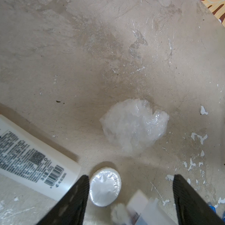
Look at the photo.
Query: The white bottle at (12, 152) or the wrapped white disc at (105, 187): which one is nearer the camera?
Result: the white bottle
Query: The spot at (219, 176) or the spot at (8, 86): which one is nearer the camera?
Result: the spot at (8, 86)
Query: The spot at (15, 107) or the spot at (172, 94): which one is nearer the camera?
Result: the spot at (15, 107)
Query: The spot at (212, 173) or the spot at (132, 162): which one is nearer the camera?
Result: the spot at (132, 162)
